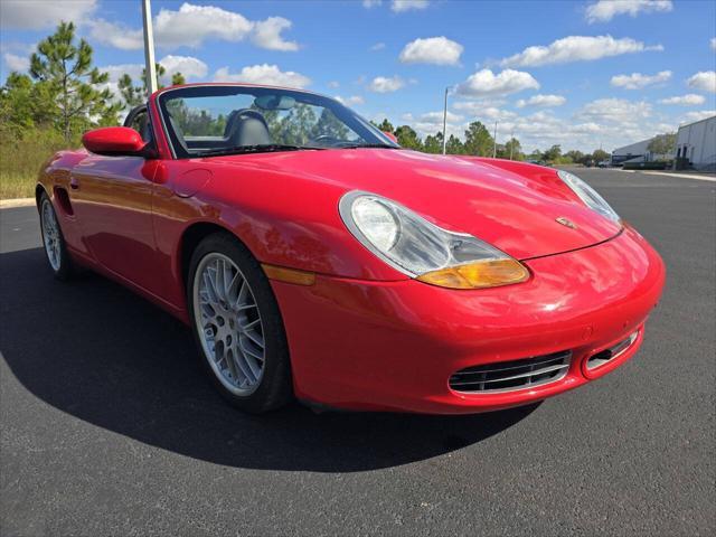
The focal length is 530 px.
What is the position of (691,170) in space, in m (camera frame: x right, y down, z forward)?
(36.75, -10.77, 58.06)

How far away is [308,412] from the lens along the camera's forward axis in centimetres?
208

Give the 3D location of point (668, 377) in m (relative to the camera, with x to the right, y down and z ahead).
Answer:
(1.43, 0.50, 2.43)

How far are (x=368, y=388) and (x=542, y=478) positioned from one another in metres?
0.64

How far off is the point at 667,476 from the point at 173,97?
2.69 metres

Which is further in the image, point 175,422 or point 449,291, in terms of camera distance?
point 175,422

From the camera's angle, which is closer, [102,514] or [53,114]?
[102,514]

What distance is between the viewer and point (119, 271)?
2.86 metres

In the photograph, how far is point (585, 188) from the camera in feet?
8.55

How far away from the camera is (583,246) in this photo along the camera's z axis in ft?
6.00

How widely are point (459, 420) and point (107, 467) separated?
1257 mm

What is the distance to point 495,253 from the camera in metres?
1.66

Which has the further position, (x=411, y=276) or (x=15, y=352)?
(x=15, y=352)

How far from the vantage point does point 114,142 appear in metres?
2.46

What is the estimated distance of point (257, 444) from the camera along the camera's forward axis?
1864mm

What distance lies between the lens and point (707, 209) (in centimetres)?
1036

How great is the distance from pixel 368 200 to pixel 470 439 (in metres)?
0.93

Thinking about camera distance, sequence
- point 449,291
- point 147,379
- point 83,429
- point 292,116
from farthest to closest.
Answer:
point 292,116
point 147,379
point 83,429
point 449,291

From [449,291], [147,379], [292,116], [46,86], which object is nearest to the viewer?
[449,291]

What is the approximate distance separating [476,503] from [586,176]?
40.5m

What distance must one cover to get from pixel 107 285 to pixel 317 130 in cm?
213

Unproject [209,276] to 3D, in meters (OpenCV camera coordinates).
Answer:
(-0.59, 0.03, 2.11)

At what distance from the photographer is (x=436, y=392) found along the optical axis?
1555 mm
